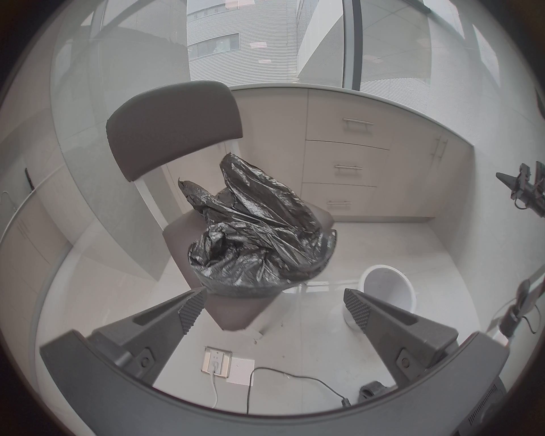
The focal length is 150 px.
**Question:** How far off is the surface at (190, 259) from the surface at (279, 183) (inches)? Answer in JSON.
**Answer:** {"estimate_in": 10}

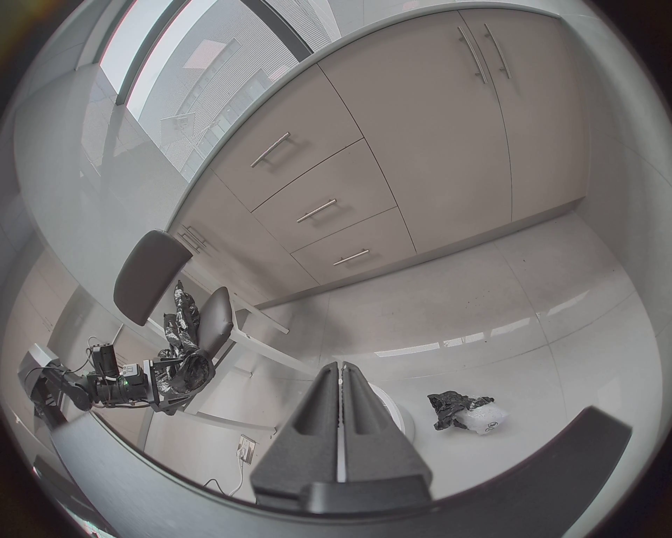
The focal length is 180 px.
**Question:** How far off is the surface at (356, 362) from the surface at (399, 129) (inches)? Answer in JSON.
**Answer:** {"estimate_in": 29}

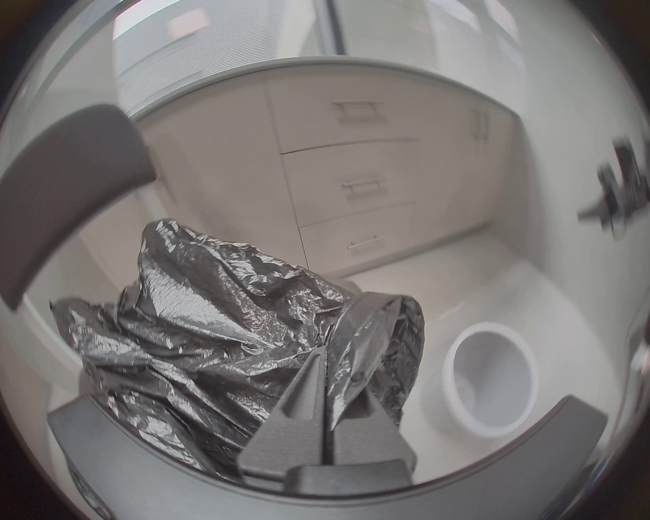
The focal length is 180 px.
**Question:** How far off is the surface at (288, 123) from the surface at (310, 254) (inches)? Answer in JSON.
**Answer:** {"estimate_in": 16}

